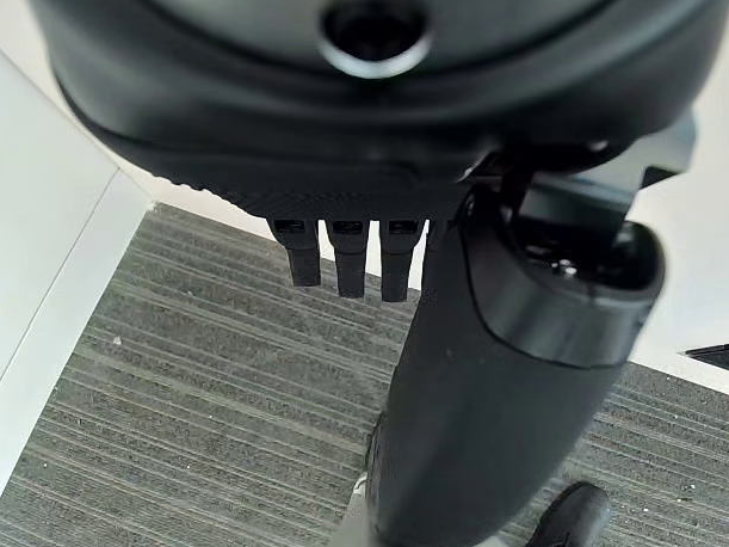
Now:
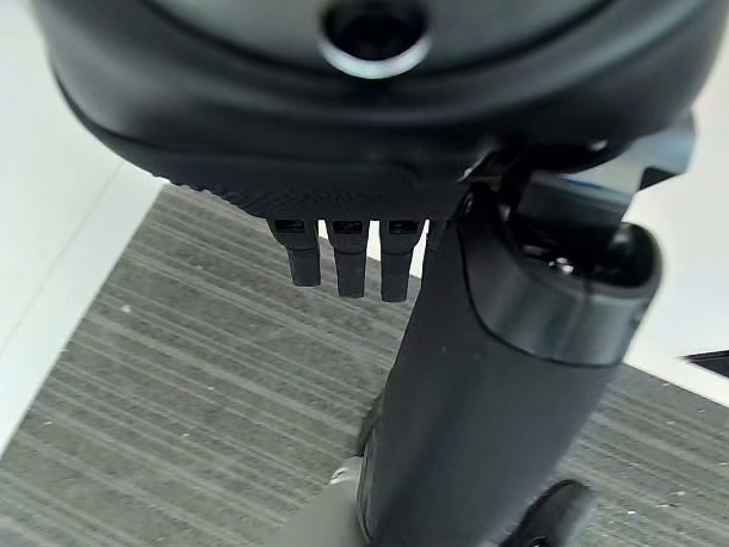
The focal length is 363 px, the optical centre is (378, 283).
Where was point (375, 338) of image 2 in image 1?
[374, 353]
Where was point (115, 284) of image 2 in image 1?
[104, 317]
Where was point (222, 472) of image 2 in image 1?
[229, 502]
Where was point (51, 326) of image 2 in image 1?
[41, 365]
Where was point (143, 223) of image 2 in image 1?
[129, 252]
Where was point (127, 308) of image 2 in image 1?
[117, 340]
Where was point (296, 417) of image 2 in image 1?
[300, 439]
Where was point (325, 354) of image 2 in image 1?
[325, 372]
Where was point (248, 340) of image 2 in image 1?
[246, 365]
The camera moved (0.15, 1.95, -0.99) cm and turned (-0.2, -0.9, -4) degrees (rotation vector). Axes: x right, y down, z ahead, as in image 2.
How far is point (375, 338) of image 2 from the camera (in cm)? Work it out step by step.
Match in image 1: (374, 353)
Lens distortion: small
Corrected for the turn = (374, 353) rotated by (0.2, 0.9, 4) degrees = (375, 351)
Disparity in y = 351 - 338 = 13 px
Pixels from centre = 351 - 283 = 68 px
Depth = (focal length * move down - pixels from centre * move ahead) / disparity = (363 * 1.95 - 68 * (-0.99)) / 13 = (707.85 - (-67.32)) / 13 = 775.17 / 13 = 59.6 cm
